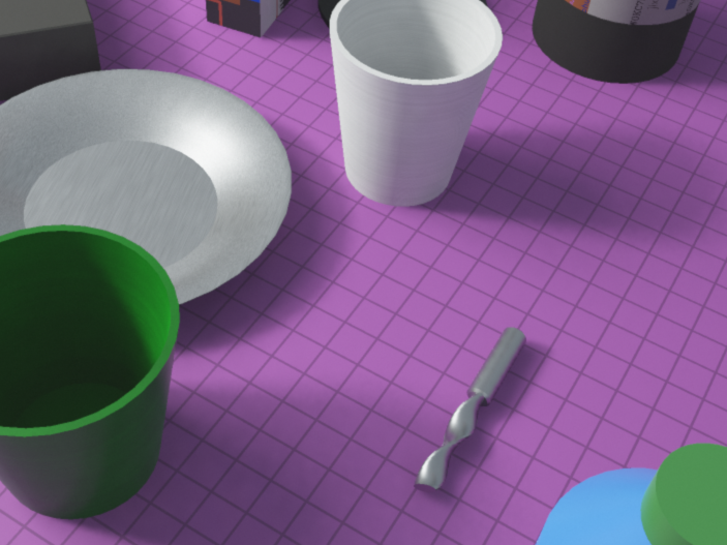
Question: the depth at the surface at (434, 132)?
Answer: Approximately 46.2 cm

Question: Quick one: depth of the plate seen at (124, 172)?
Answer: Approximately 50.4 cm

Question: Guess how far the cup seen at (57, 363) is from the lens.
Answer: Approximately 41.2 cm

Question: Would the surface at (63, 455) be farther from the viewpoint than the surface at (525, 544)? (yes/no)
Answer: No

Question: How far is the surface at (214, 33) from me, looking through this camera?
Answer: Approximately 58.6 cm

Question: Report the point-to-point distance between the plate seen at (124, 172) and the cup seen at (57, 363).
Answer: Approximately 12.6 cm

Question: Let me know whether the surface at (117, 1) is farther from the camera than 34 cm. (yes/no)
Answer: Yes

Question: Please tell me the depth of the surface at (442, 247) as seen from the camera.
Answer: Approximately 49.1 cm

